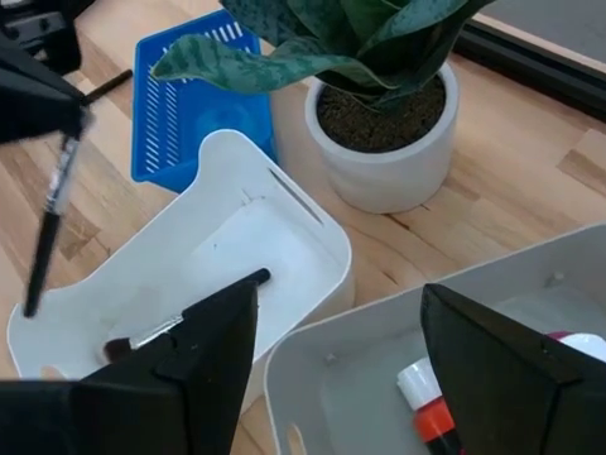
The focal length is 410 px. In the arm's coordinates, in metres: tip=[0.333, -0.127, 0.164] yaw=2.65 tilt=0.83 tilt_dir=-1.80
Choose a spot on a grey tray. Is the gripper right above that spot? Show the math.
Grey tray: at (605, 253)
Where the gripper would land: (392, 370)
Error right in the picture ≈ 0.114 m
Error up in the picture ≈ 0.047 m
Picture right, in the arm's axes = (cos(yaw), sin(yaw)) = (cos(2.65), sin(2.65)) = (-0.882, 0.472)
Picture up, in the arm's axes = (-sin(yaw), cos(yaw)) = (-0.472, -0.882)
Move = error right · picture right + error up · picture up = 0.114 · (-0.882, 0.472) + 0.047 · (-0.472, -0.882) = (-0.123, 0.012) m
Target = tip + move = (0.333, -0.127) + (-0.123, 0.012) = (0.210, -0.115) m
Length of the move = √((-0.123)² + 0.012²) = 0.124 m
Lined up (within 0.02 m)? 0.124 ≥ 0.02, so no
